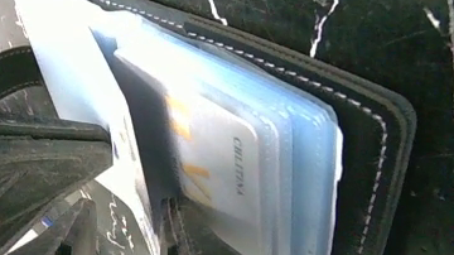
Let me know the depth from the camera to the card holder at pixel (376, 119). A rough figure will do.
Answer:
86 millimeters
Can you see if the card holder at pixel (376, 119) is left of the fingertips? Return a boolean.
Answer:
false
